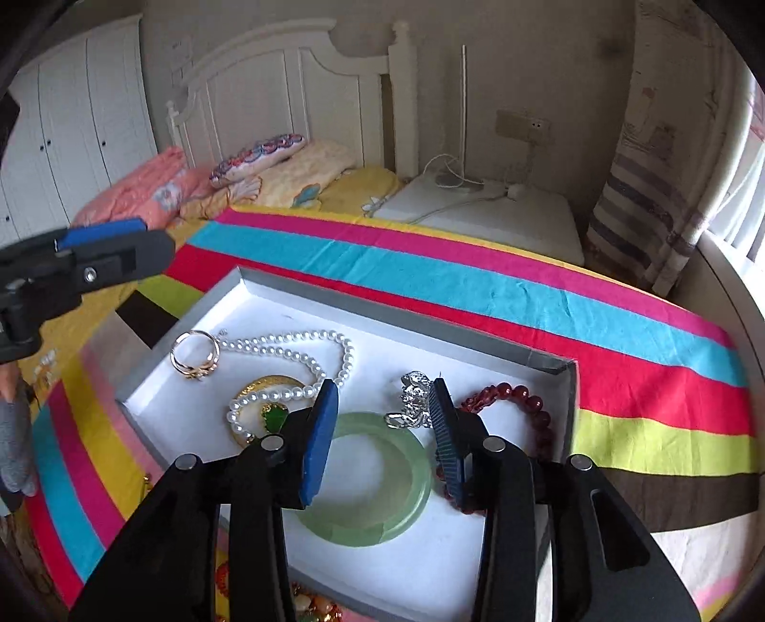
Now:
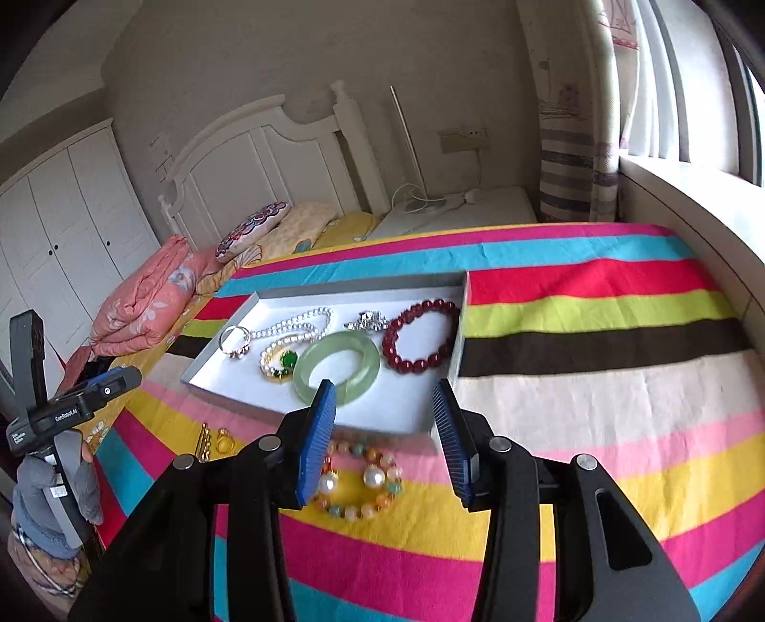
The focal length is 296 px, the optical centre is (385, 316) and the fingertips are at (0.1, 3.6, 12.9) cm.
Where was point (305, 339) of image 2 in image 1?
[306, 396]
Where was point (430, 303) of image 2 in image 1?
[509, 389]
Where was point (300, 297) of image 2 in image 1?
[303, 300]
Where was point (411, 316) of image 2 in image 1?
[481, 404]
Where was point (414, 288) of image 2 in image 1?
[491, 354]
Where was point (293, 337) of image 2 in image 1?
[286, 385]
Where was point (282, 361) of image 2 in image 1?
[264, 420]
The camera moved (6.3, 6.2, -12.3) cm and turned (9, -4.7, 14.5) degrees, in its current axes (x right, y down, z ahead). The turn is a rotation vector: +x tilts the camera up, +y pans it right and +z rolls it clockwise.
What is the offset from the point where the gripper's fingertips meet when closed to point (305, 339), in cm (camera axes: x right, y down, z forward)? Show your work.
Same point in image 1: (306, 396)
Lens distortion: small
Without the rotation = (306, 396) rotated by (-9, 4.7, -14.5) degrees = (357, 462)
Disparity in y = 462 − 339 = 123 px
Pixels from centre = 462 − 316 = 146 px
Depth = (focal length × move down − pixels from centre × move ahead) ÷ disparity = (296 × 6.2 − 146 × (-12.3)) ÷ 123 = (1835.2 − (-1795.8)) ÷ 123 = 3631 ÷ 123 = 29.5 cm
Right of the camera ≈ -8.2 cm
Down from the camera ≈ 2.3 cm
From the fingertips = (right, down, depth) − fingertips = (-8.2, 2.3, 29.5) − (0.1, 3.6, 12.9) = (-8.3, -1.3, 16.6) cm
Would the fingertips close on that exact spot? no
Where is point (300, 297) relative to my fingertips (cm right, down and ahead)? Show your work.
Same point in image 1: (303, 300)
Lens distortion: small
Without the rotation = (303, 300) rotated by (-9, 4.7, -14.5) degrees = (332, 364)
Disparity in y = 364 − 297 = 67 px
Pixels from centre = 364 − 316 = 48 px
Depth = (focal length × move down − pixels from centre × move ahead) ÷ disparity = (296 × 6.2 − 48 × (-12.3)) ÷ 67 = (1835.2 − (-590.4)) ÷ 67 = 2425.6 ÷ 67 = 36.2 cm
Right of the camera ≈ -10.7 cm
Down from the camera ≈ -2.4 cm
From the fingertips = (right, down, depth) − fingertips = (-10.7, -2.4, 36.2) − (0.1, 3.6, 12.9) = (-10.8, -6.0, 23.3) cm
Would the fingertips close on that exact spot? no
